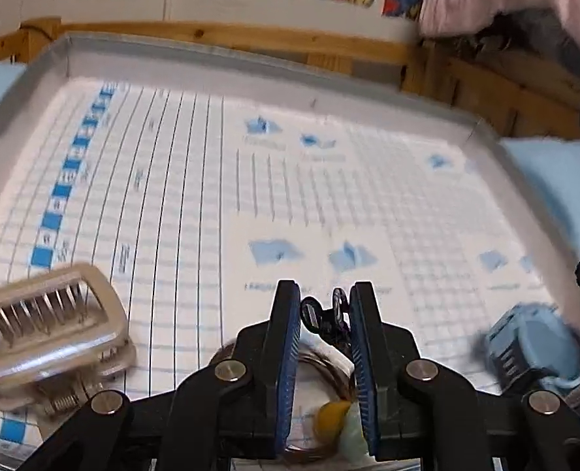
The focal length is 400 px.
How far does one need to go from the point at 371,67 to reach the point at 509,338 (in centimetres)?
94.8

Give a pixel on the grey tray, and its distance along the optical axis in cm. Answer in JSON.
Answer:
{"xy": [2, 123], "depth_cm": 16.7}

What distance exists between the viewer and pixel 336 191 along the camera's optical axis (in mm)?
236

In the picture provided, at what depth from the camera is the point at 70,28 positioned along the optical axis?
31.76 inches

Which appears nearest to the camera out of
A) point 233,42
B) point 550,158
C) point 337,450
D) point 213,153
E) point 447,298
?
point 337,450

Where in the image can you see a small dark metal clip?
(322, 315)

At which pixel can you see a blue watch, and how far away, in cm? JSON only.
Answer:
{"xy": [533, 345], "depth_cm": 14.3}

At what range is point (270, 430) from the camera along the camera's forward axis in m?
0.07

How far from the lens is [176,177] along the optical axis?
20.4 cm

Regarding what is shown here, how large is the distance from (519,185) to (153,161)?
0.26m

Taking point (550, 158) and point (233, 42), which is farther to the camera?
point (233, 42)

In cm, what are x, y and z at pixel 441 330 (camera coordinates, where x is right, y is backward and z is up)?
(7.4, -18.7, -4.9)

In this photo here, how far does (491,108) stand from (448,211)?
0.66 m

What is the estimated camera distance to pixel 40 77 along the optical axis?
7.89 inches

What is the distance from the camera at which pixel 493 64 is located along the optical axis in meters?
0.74

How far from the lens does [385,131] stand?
0.30 meters

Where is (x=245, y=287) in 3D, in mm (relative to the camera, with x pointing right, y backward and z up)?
(-20, -175, -23)

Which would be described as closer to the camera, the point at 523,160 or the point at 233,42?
the point at 523,160

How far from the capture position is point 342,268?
198 mm

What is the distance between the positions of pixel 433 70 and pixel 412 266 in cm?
88.5
